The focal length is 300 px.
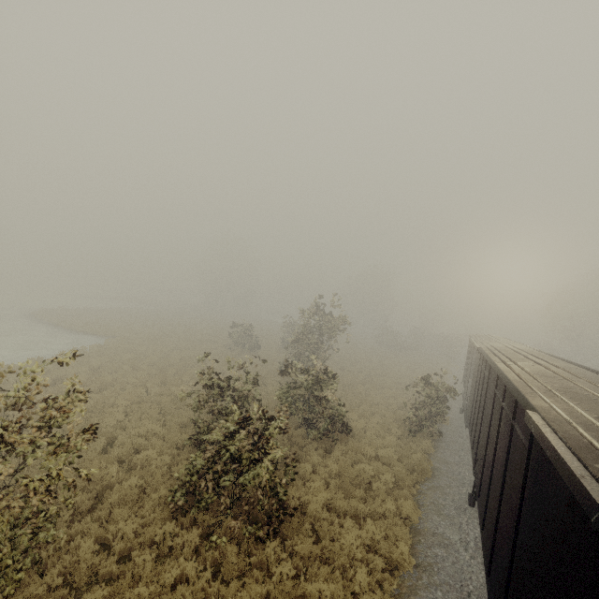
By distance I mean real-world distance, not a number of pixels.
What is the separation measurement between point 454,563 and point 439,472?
4660 mm

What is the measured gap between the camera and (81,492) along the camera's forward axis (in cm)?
845

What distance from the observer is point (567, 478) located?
2.47 meters

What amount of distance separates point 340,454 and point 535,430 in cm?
1015

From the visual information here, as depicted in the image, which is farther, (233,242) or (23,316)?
(233,242)

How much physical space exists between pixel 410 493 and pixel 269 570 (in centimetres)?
597

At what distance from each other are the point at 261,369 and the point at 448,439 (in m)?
13.4

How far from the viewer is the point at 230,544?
7.59 m

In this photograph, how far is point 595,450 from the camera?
9.09 ft

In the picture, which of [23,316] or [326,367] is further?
[23,316]

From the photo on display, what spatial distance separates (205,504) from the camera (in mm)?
7801

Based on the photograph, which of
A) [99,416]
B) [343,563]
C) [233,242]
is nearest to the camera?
[343,563]

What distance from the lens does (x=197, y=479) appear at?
7824 millimetres

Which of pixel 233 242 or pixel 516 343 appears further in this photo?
pixel 233 242

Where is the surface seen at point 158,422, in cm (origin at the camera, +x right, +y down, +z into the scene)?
(-602, 526, 1280)

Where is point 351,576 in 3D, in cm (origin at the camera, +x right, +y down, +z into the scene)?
(123, 657, 711)

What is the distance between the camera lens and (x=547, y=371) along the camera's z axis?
6980 millimetres

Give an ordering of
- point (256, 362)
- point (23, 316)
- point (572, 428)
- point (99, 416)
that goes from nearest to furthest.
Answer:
1. point (572, 428)
2. point (99, 416)
3. point (256, 362)
4. point (23, 316)

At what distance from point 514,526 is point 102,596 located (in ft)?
25.3

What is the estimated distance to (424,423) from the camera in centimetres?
1484
